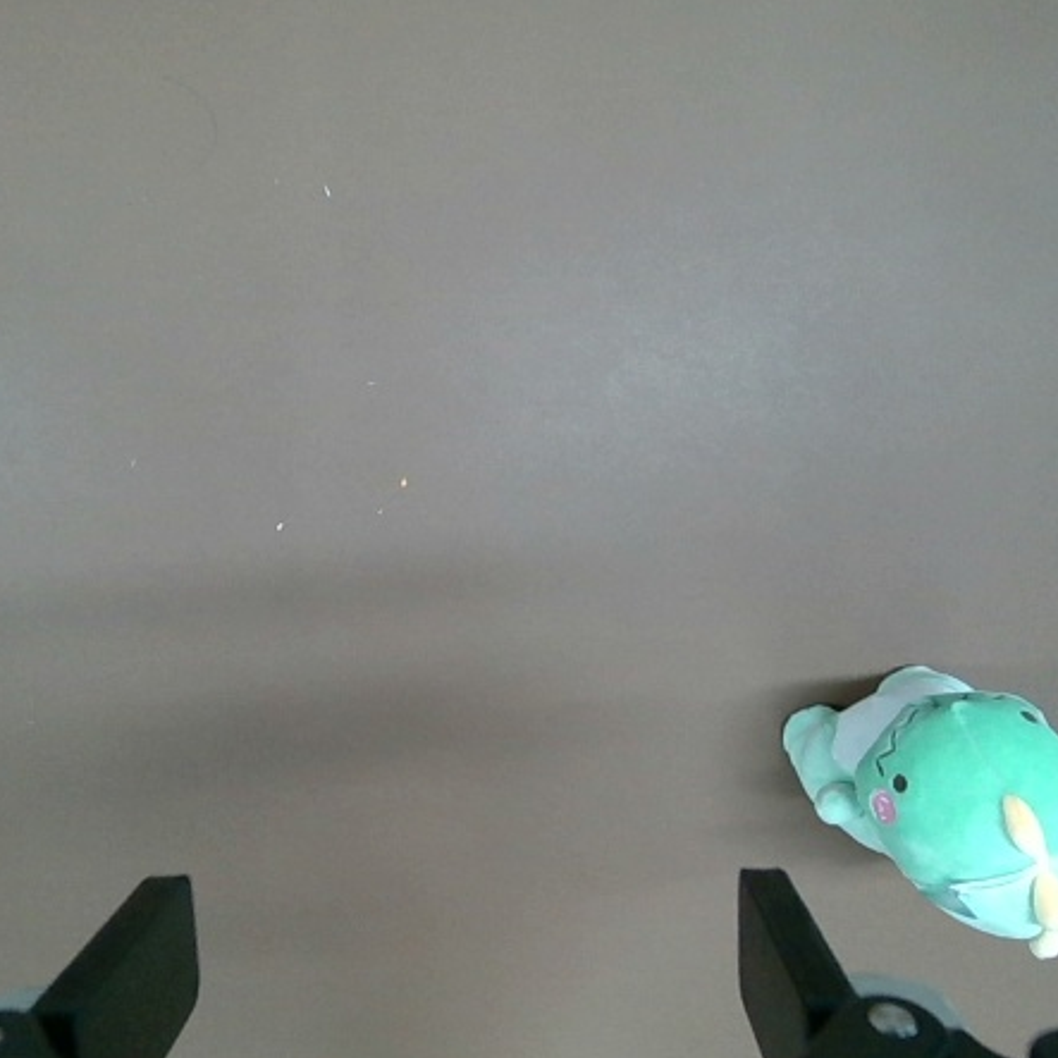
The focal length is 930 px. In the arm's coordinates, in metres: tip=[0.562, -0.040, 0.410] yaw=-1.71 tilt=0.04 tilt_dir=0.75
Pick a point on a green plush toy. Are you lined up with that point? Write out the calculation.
Green plush toy: pixel (949, 777)
Where the gripper would land: (524, 587)
Gap right in the picture ≈ 0.195 m
Gap up in the picture ≈ -0.067 m
Picture right, in the arm's axes = (cos(yaw), sin(yaw)) = (cos(-1.71), sin(-1.71)) = (-0.139, -0.990)
Picture up, in the arm's axes = (-sin(yaw), cos(yaw)) = (0.990, -0.139)
Move = gap right × picture right + gap up × picture up = 0.195 × (-0.139, -0.990) + (-0.067) × (0.990, -0.139) = (-0.093, -0.184) m
Goal = tip + move = (0.562, -0.040) + (-0.093, -0.184) = (0.469, -0.224) m
Length of the move = √((-0.093)² + (-0.184)²) = 0.206 m
Lined up (within 0.02 m)? 0.206 ≥ 0.02, so no
